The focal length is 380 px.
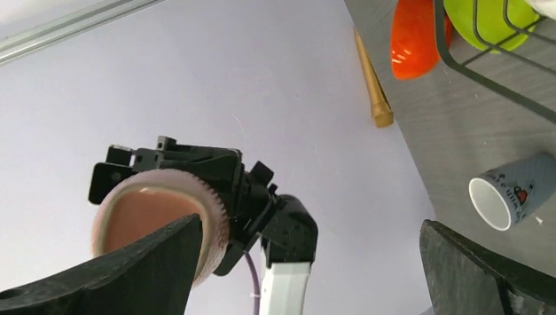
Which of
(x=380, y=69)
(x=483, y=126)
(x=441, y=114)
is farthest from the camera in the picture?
(x=380, y=69)

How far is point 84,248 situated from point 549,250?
83.3cm

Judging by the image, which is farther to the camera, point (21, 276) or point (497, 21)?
point (21, 276)

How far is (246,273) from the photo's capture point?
0.835 metres

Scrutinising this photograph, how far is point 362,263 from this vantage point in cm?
87.3

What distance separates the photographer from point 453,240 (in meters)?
0.106

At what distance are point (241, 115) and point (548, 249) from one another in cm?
61.3

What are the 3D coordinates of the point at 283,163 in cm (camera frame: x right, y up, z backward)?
(1.4, -1.4, -85.2)

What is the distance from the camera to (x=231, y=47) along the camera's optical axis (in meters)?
0.840

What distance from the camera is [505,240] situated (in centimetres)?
57.8

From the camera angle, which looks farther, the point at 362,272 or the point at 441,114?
the point at 362,272

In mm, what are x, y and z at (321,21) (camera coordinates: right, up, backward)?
(98, 300, -859)

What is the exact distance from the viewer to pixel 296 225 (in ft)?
1.418

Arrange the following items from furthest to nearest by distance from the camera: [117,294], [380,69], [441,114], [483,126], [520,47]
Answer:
[380,69] → [441,114] → [483,126] → [520,47] → [117,294]

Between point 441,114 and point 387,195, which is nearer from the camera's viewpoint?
point 441,114

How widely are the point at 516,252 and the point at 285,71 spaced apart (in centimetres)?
57.0

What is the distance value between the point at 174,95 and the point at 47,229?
367 mm

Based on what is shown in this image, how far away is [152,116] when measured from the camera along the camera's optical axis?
82.4cm

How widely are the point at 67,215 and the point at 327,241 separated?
0.543 m

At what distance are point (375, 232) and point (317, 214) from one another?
0.149 m

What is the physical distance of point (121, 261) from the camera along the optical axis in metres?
0.097

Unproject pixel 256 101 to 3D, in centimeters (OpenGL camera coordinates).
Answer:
(-4.3, 12.0, -84.6)

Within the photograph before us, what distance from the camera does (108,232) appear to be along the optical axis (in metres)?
0.177
